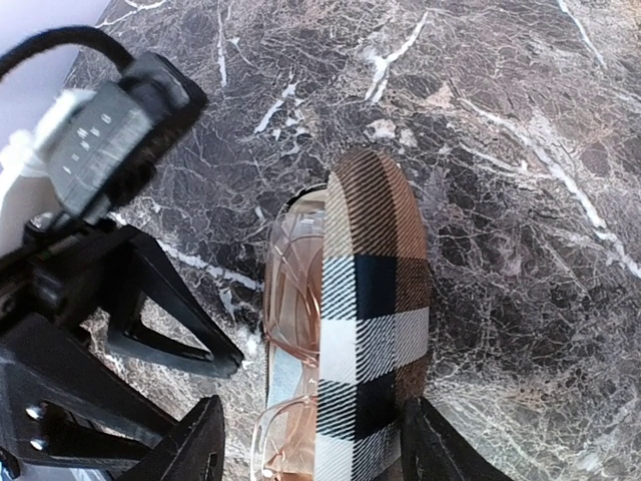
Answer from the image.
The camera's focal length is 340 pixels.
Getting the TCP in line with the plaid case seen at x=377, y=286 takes 16 mm to the right and 40 mm up.
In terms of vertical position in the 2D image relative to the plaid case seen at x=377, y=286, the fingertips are further down.
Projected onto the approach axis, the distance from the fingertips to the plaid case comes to 10 mm.
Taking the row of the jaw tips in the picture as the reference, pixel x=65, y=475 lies below it.
